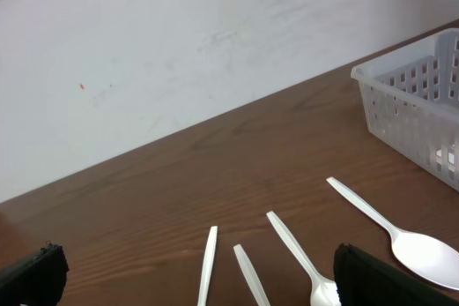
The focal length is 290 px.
**After a pan to centre the spoon at (x=428, y=257) that stops halfway, on which side of centre does the spoon at (x=428, y=257) remain, right or left?**
right

**If the spoon at (x=428, y=257) is the target, is a leftward correction in the camera view the wrong move?**
yes

**Shifting the gripper to the camera's right: is that moving closer to the white plastic utensil at (x=250, y=274)?**
yes

